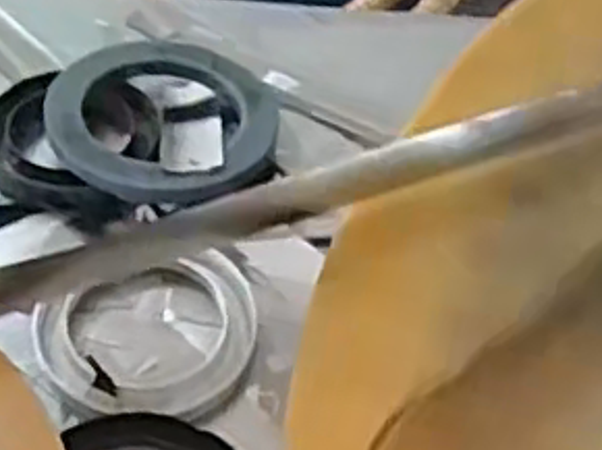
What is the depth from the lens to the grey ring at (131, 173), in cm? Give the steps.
Edges: (44, 124), (279, 124)
True size across the view ≈ 15.7 cm
Size in the image = 279 − 44 = 235 px
Focal length ≈ 1160 px
Distance = focal length × true size ÷ size in the image = 1160 × 15.7 ÷ 235 = 77.5 cm
